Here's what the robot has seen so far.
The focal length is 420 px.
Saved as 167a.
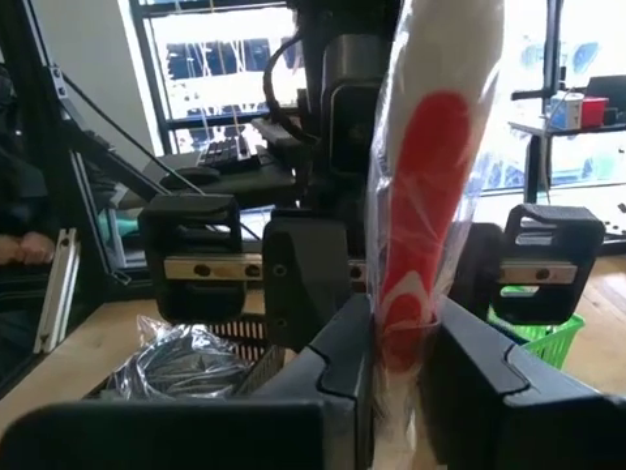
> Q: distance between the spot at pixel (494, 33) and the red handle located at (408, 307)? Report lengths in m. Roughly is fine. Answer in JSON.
{"estimate_m": 0.05}
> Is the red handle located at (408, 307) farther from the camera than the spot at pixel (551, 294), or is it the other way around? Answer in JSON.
{"estimate": "spot at pixel (551, 294)"}
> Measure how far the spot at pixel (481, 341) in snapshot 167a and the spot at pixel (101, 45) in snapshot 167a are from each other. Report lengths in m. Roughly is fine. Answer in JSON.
{"estimate_m": 3.44}
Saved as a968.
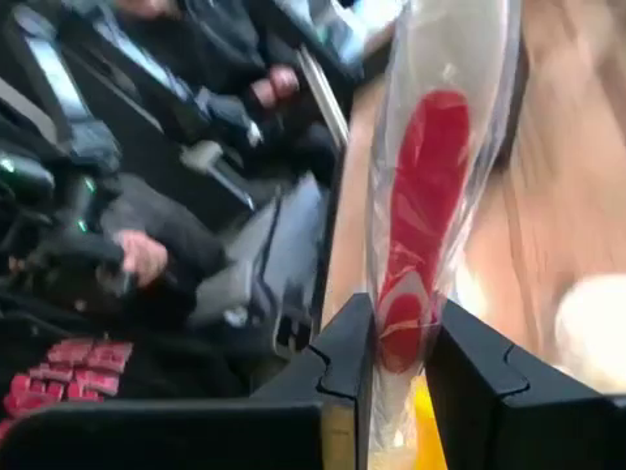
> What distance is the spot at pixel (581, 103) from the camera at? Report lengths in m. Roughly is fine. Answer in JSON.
{"estimate_m": 0.33}
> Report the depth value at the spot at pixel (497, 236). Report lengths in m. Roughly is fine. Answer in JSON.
{"estimate_m": 0.33}
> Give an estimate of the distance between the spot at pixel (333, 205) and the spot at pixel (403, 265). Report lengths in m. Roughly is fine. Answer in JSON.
{"estimate_m": 0.48}
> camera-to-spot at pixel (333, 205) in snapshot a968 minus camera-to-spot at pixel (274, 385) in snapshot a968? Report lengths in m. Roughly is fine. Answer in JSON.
{"estimate_m": 0.49}
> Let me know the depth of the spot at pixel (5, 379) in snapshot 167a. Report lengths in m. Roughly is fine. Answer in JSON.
{"estimate_m": 0.46}
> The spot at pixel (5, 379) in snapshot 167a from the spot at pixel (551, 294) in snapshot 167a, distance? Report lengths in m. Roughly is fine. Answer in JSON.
{"estimate_m": 0.51}
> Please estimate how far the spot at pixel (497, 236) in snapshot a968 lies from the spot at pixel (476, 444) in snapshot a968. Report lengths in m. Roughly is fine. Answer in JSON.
{"estimate_m": 0.30}
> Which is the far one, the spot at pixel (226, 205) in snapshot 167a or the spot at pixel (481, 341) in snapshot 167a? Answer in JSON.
{"estimate": "spot at pixel (226, 205) in snapshot 167a"}
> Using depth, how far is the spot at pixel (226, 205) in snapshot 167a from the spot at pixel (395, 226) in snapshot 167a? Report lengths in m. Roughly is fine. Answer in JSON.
{"estimate_m": 0.11}
